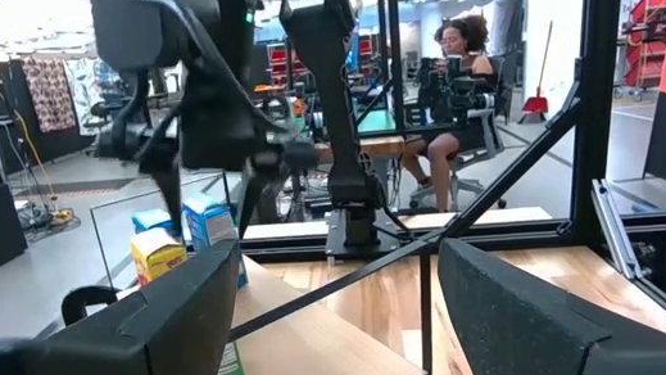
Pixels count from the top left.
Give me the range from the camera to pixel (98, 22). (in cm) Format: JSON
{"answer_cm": 24.7}
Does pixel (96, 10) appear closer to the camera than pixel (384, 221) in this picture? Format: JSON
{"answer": true}
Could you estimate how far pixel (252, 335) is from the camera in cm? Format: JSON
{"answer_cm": 47.0}
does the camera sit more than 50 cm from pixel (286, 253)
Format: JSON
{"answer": true}
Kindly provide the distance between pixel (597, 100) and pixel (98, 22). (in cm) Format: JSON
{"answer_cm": 66.3}
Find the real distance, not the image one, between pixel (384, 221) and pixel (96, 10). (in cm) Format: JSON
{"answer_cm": 61.7}
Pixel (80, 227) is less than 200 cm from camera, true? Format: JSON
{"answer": false}
